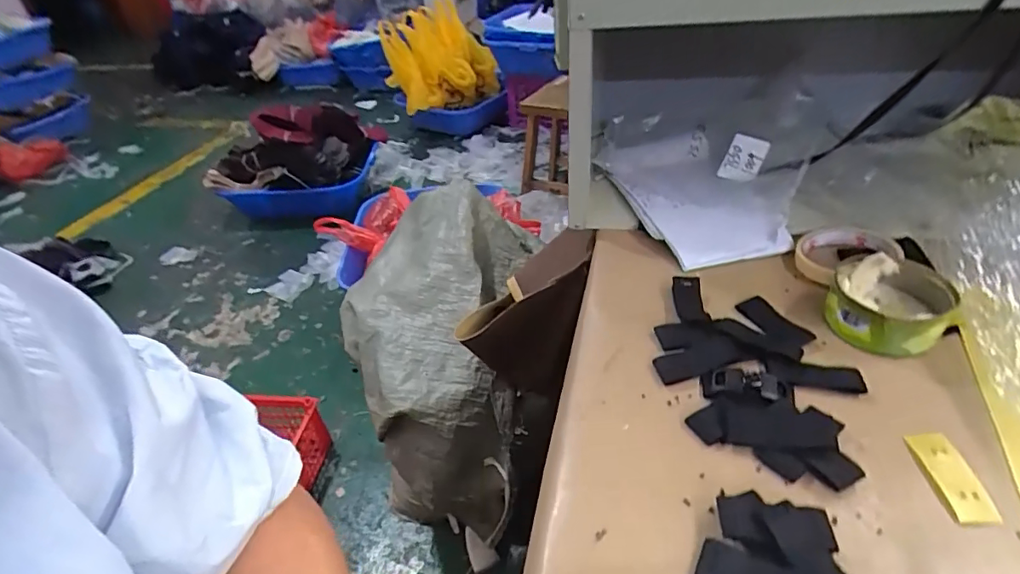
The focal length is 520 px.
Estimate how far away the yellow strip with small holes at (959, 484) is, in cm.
33.1
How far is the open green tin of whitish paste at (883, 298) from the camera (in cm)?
43.3
